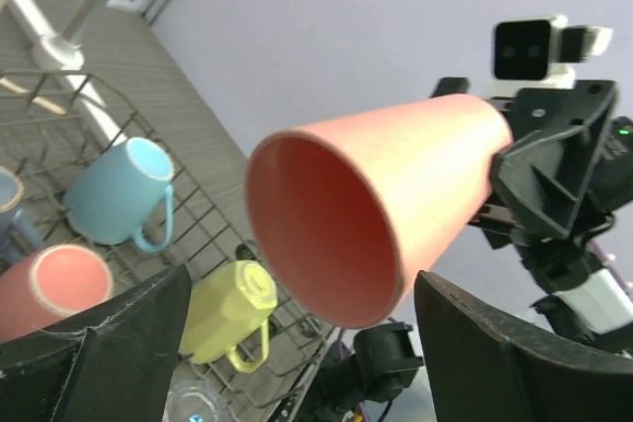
**Question:** If this photo were turned upside down, would the yellow mug located at [233, 303] show up to the right or left of the salmon-pink cup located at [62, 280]?
Options: right | left
**Answer:** left

**Question:** Is pulling the yellow mug located at [233, 303] to the right in the photo a way to move it away from the light blue mug located at [108, 203]?
Options: yes | no
**Answer:** yes

**Question:** Suppose a depth sensor read the light blue mug located at [108, 203] as exactly as far away as the salmon-pink cup, and the reading for the salmon-pink cup was accurate. Was the reading for the light blue mug located at [108, 203] too high or too low?
Options: too high | too low
**Answer:** too low

**Question:** Which thirds line could the light blue mug located at [108, 203] reach without crossing the centre of the frame: left or right?
Options: right | left
**Answer:** left

**Question:** A helper must lay a rope straight from the camera to one object. Which requires the longest rope, the light blue mug located at [108, 203] or the salmon-pink cup?
Options: the salmon-pink cup | the light blue mug
**Answer:** the light blue mug

